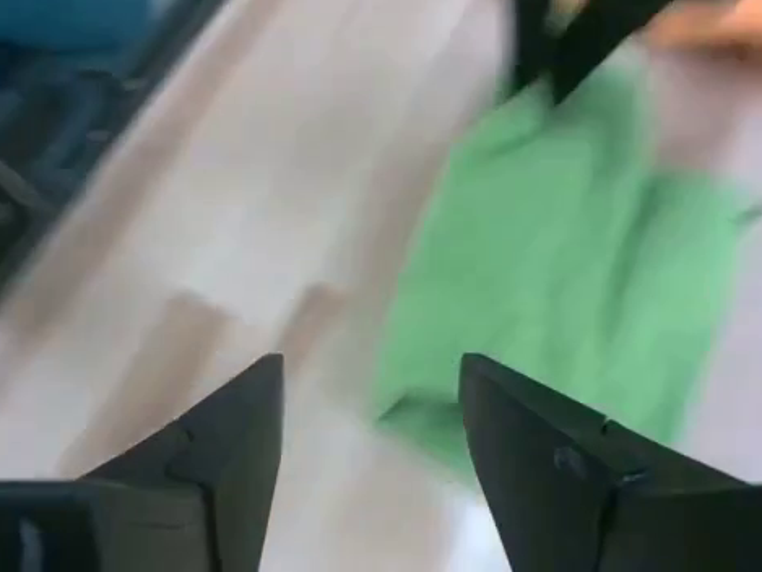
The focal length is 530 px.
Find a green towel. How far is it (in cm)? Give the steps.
Position in the image: (548, 262)
Opposite edges: (421, 229), (711, 335)
Size in pixels = sqrt((711 - 421)**2 + (335 - 229)**2) = 309 px
Real size ~ 12.2 cm
Depth = focal length * real size / size in pixels = 530 * 12.2 / 309 = 20.9 cm
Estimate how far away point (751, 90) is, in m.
0.248
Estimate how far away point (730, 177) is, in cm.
23.3
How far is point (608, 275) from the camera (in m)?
0.210
